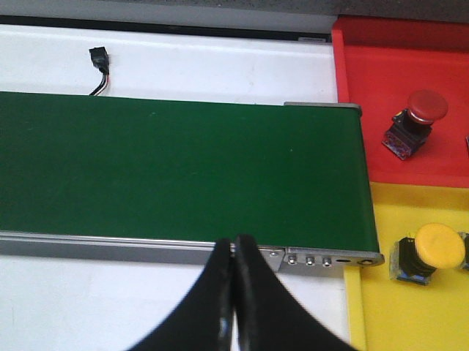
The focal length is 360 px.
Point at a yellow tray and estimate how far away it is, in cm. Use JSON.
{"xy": [394, 314], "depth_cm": 33.1}
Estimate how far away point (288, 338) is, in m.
0.063
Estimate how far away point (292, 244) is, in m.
0.296
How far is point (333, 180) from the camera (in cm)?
32.5
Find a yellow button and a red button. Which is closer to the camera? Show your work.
Yellow button: pixel (440, 248), depth ≈ 28.4 cm
Red button: pixel (427, 105), depth ≈ 35.4 cm
Depths: 28.4 < 35.4
Closer to the camera: yellow button
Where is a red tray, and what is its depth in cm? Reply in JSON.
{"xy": [388, 58], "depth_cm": 49.1}
